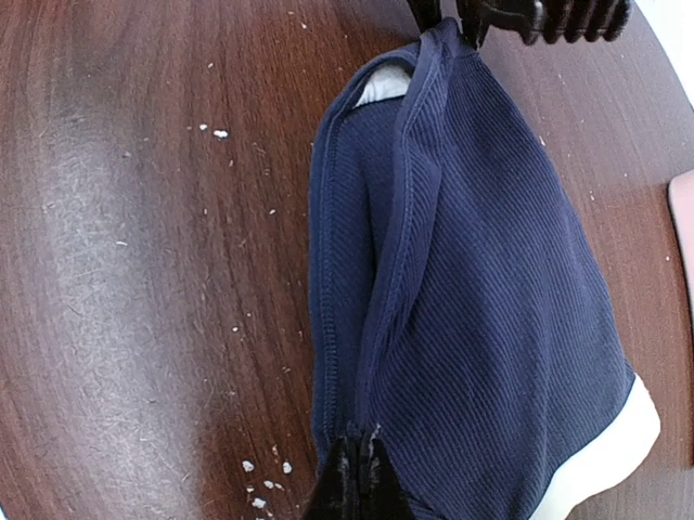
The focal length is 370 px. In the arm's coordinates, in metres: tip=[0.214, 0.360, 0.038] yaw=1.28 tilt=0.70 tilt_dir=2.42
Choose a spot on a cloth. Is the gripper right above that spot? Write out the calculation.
Cloth: pixel (466, 338)
Going straight down, the gripper lands at: (339, 438)
Gap right in the picture ≈ 0.047 m
Gap up in the picture ≈ 0.031 m
Picture right, in the arm's axes = (cos(yaw), sin(yaw)) = (cos(1.28), sin(1.28)) = (0.287, 0.958)
Picture up, in the arm's axes = (-sin(yaw), cos(yaw)) = (-0.958, 0.287)
Move = gap right · picture right + gap up · picture up = 0.047 · (0.287, 0.958) + 0.031 · (-0.958, 0.287) = (-0.016, 0.054) m
Goal = tip + move = (0.214, 0.360) + (-0.016, 0.054) = (0.198, 0.414) m
Length of the move = √((-0.016)² + 0.054²) = 0.056 m
Lined up (within 0.02 m)? 0.056 ≥ 0.02, so no
